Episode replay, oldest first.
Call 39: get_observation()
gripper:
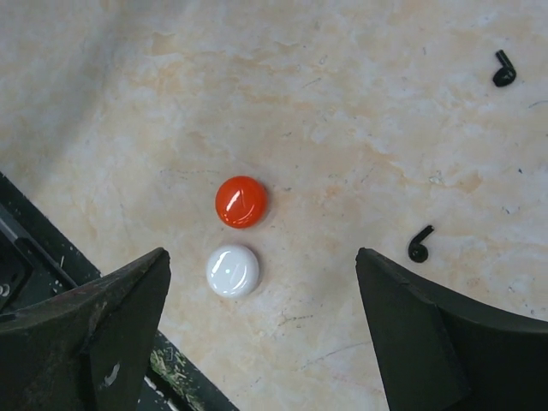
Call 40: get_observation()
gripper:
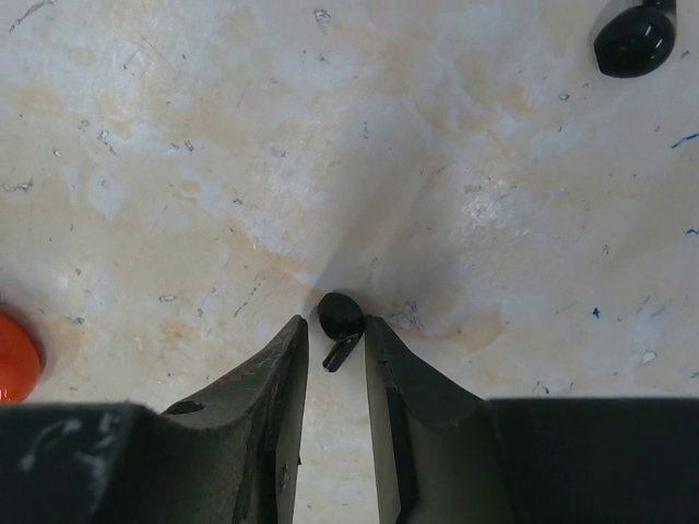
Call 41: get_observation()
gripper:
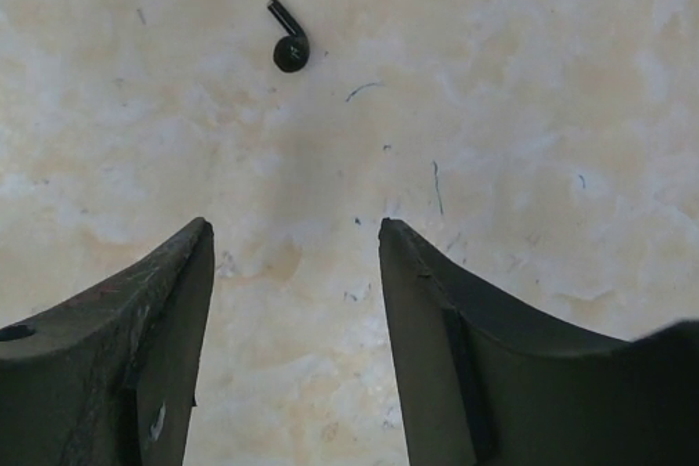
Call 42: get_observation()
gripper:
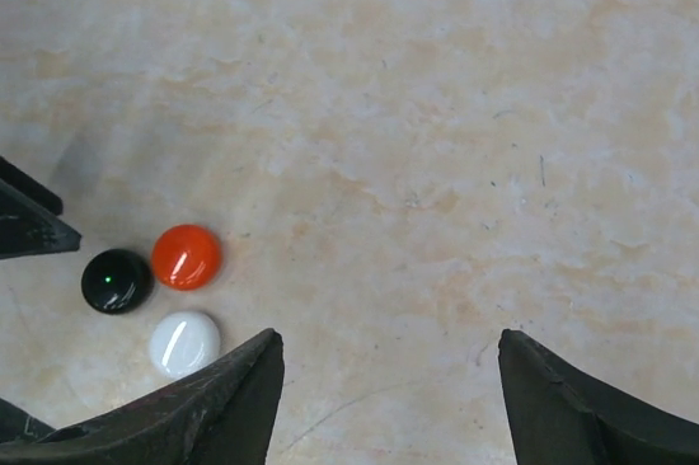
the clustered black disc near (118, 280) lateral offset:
7.9 inches to the left.
